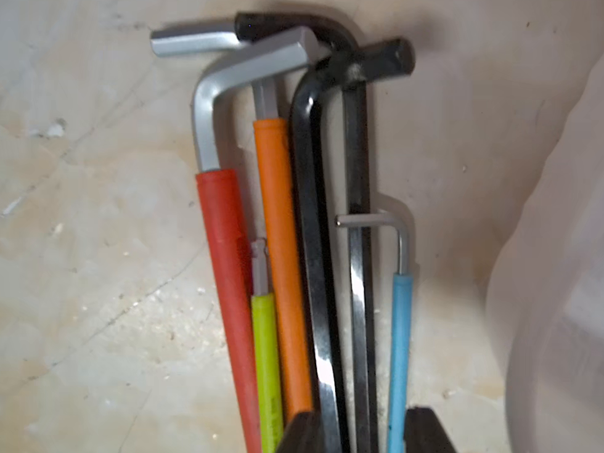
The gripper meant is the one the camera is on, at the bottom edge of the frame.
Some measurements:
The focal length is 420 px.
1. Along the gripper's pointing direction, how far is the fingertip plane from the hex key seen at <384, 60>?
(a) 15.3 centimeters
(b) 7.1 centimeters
b
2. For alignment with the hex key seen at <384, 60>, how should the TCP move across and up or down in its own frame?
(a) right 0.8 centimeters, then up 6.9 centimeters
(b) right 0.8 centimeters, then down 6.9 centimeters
a
